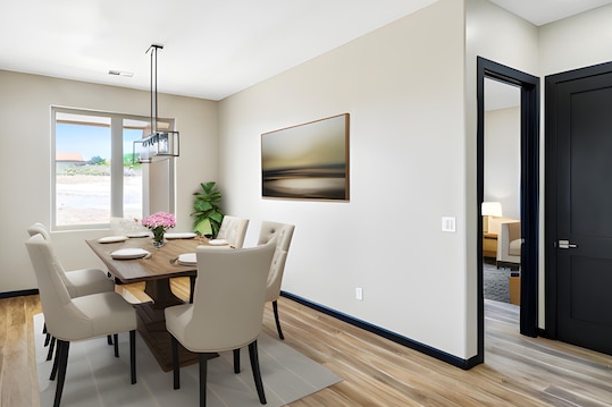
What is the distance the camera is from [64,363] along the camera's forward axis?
2.20 metres

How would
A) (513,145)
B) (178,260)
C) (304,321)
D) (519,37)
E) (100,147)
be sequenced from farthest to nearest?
1. (513,145)
2. (100,147)
3. (304,321)
4. (519,37)
5. (178,260)

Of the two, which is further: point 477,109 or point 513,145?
point 513,145

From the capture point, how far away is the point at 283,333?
3.50 m

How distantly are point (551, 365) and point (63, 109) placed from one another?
5948 millimetres

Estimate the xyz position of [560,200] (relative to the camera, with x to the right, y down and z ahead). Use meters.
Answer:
(2.19, -0.03, 3.41)

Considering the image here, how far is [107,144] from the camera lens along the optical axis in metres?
5.20

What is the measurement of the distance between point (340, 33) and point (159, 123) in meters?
3.35

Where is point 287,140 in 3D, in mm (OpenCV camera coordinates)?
(-227, -773, 4559)

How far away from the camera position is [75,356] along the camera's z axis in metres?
2.96

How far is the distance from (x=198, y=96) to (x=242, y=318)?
4.56 meters

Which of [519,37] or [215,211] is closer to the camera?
[519,37]

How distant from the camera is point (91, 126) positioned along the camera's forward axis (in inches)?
201

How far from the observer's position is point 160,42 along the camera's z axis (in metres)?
3.62

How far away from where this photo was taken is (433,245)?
3.05m

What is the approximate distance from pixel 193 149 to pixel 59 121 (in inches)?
72.7

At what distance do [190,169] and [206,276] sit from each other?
414 cm

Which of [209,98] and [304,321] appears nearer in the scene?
[304,321]

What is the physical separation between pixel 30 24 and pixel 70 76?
1666 millimetres

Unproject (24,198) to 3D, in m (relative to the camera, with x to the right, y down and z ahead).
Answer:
(-3.51, -0.06, 4.53)

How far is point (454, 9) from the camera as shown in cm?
283

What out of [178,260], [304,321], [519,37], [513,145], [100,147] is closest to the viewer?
[178,260]

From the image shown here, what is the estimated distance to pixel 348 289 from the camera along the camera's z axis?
151 inches
